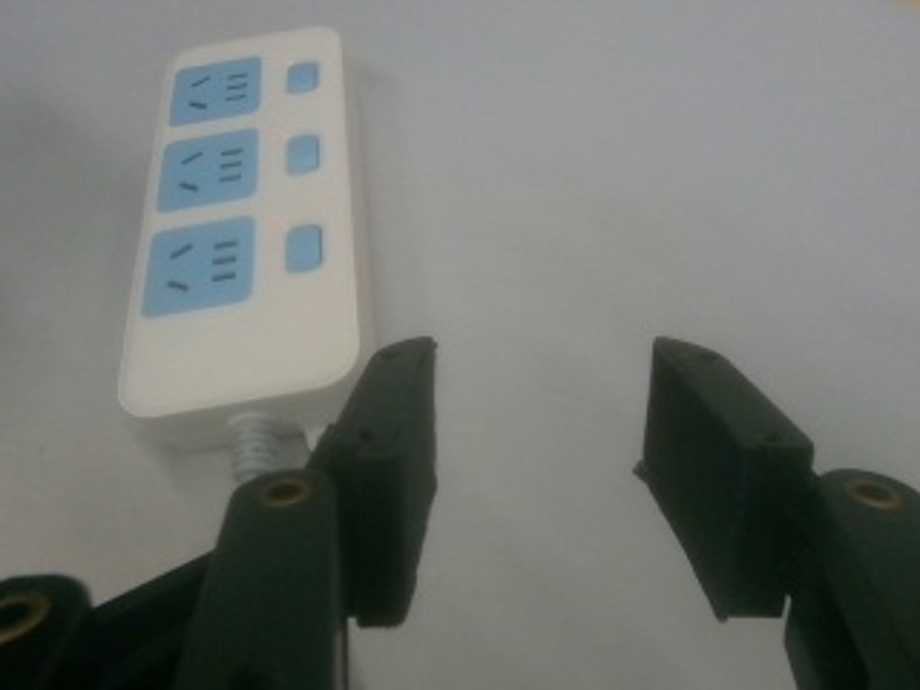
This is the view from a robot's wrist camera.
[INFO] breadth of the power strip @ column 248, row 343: 7.2 cm
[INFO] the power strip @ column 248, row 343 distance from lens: 18.0 cm
